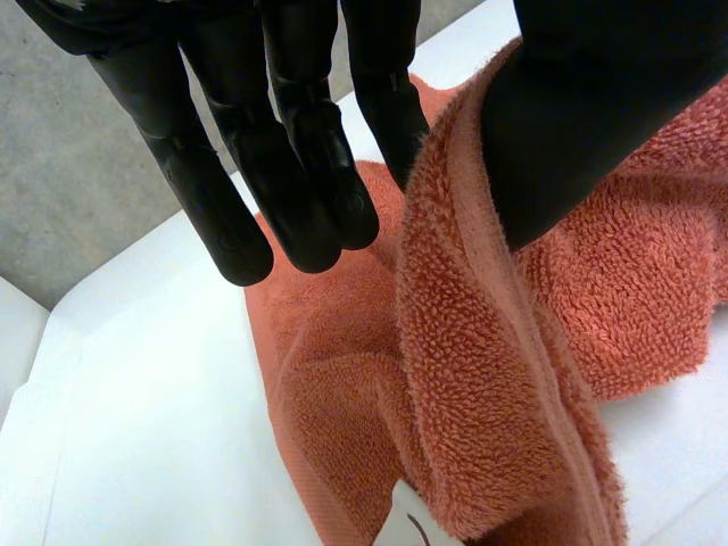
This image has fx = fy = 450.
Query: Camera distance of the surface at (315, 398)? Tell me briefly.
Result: About 7.8 in.
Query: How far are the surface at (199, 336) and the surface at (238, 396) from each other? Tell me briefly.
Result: ~3.4 in
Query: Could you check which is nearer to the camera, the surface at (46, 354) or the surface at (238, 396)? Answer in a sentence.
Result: The surface at (238, 396) is the nearer one.
